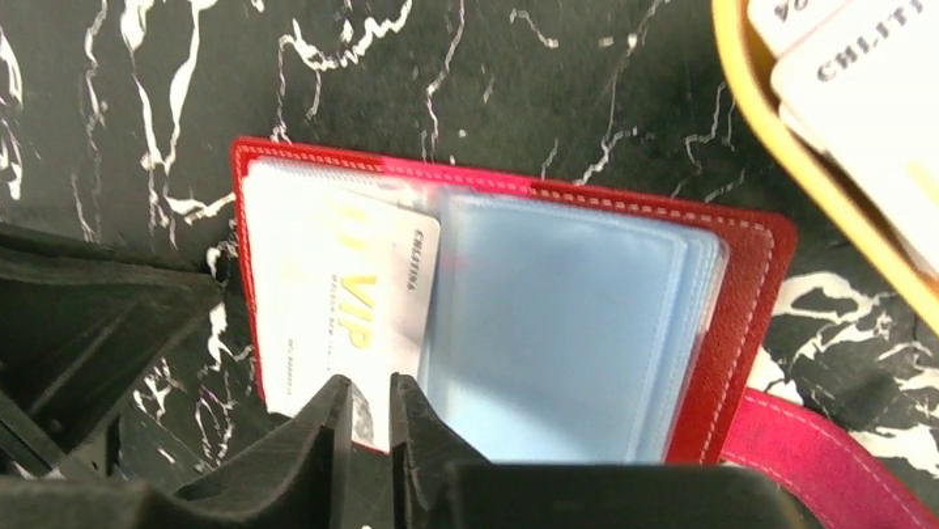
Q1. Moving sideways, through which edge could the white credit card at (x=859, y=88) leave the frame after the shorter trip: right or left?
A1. right

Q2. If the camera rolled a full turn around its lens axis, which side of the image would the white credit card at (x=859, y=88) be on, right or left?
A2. right

